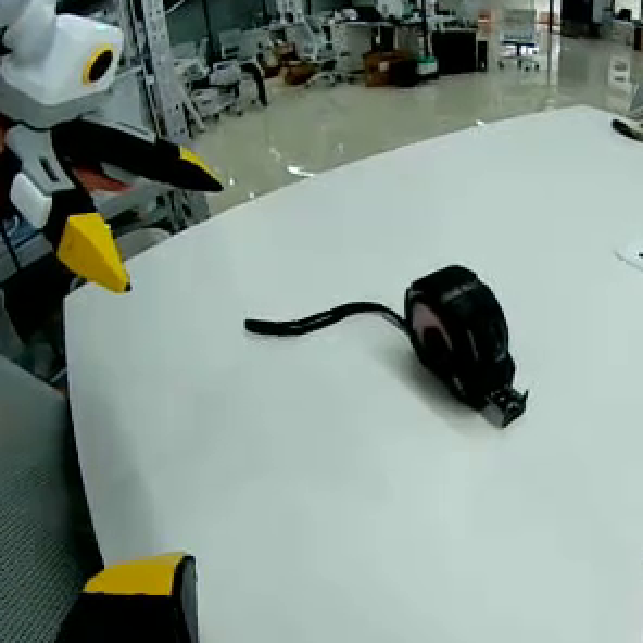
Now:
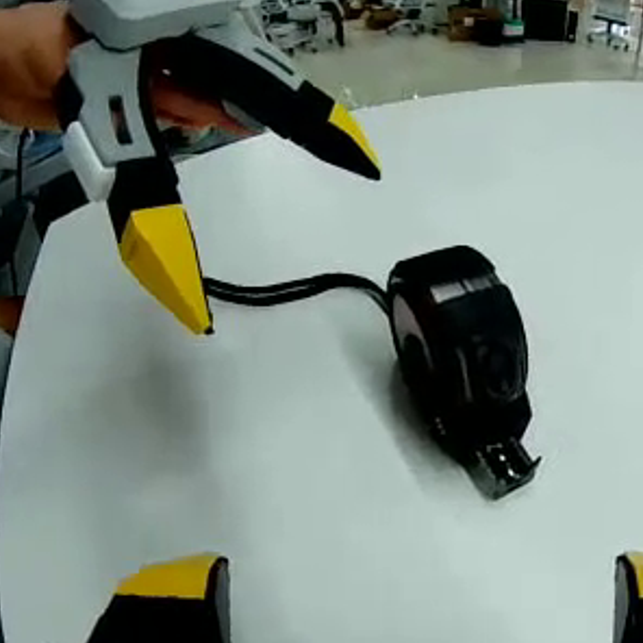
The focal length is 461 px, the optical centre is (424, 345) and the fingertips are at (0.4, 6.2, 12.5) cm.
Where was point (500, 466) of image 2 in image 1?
[502, 403]
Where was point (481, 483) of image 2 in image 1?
[491, 418]
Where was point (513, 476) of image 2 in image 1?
[512, 407]
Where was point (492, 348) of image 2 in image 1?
[487, 324]
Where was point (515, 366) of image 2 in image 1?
[502, 335]
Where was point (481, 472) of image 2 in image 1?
[490, 410]
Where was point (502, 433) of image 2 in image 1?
[499, 382]
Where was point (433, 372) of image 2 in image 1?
[452, 350]
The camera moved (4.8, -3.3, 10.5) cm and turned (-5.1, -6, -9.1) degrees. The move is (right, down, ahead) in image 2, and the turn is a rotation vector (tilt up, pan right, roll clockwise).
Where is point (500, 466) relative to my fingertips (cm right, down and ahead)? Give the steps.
Match in image 1: (502, 403)
Lens distortion: small
Without the rotation = (502, 403) rotated by (5.1, 6, 9.1) degrees = (545, 378)
Parallax in y = 378 - 466 = -88 px
Pixels from centre = 378 - 345 = 33 px
Depth = (focal length * move down - pixels from centre * move ahead) / parallax = (461 * (-3.3) - 33 * 10.5) / (-88) = (-1521.3 - 346.5) / (-88) = -1867.8 / (-88) = 21.2 cm
Right of the camera ≈ 3.6 cm
Down from the camera ≈ 5.8 cm
Offset = (right, down, depth) - fingertips = (3.6, 5.8, 21.2) - (0.4, 6.2, 12.5) = (3.2, -0.4, 8.7) cm
Would closing now pinch that exact spot? no
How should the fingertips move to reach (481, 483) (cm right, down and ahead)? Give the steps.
Match in image 1: (491, 418)
Lens distortion: small
Without the rotation = (491, 418) rotated by (5.1, 6, 9.1) degrees = (531, 391)
Parallax in y = 391 - 483 = -92 px
Pixels from centre = 391 - 345 = 46 px
Depth = (focal length * move down - pixels from centre * move ahead) / parallax = (461 * (-3.3) - 46 * 10.5) / (-92) = (-1521.3 - 483) / (-92) = -2004.3 / (-92) = 21.8 cm
Right of the camera ≈ 2.7 cm
Down from the camera ≈ 6.7 cm
Offset = (right, down, depth) - fingertips = (2.7, 6.7, 21.8) - (0.4, 6.2, 12.5) = (2.3, 0.5, 9.3) cm
Would closing now pinch that exact spot? no
